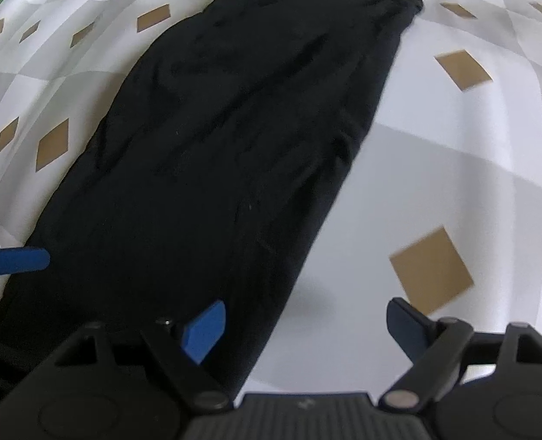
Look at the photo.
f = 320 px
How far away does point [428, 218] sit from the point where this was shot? roughly 7.3 inches
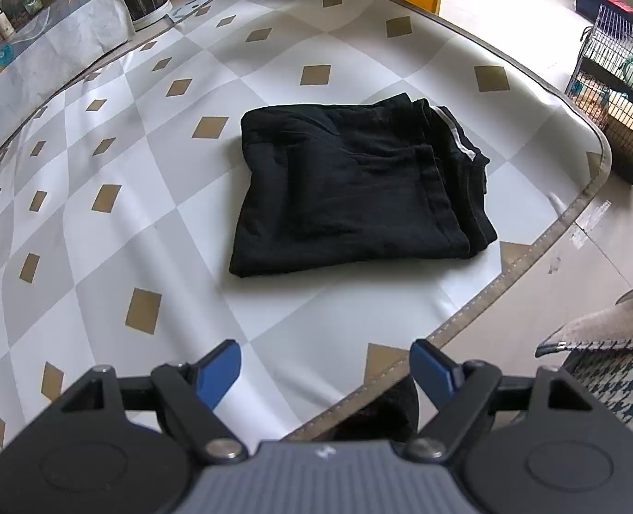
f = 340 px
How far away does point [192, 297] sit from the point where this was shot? roughly 12.8 inches
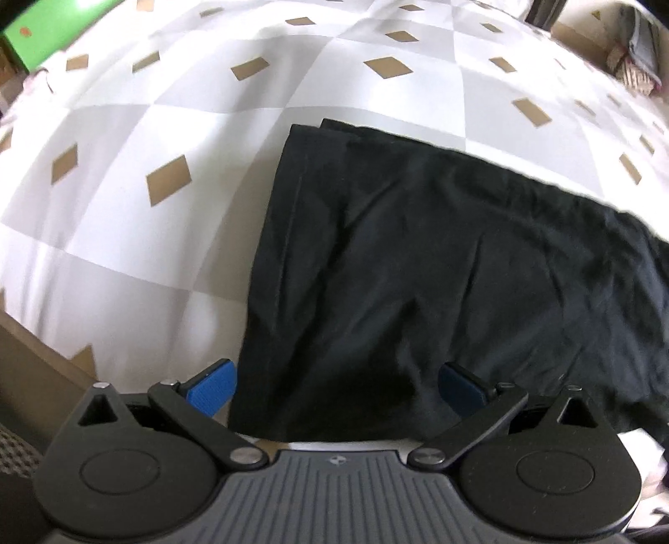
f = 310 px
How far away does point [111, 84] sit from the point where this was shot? roughly 10.9 inches
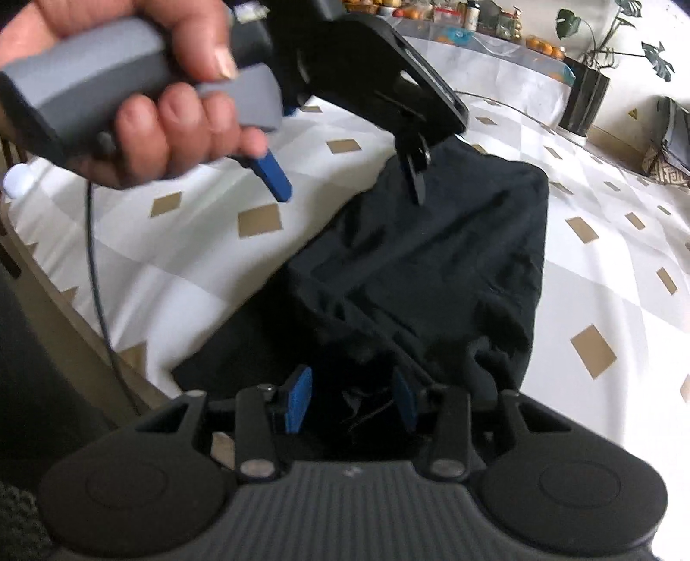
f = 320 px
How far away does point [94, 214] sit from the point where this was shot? roughly 13.5 inches
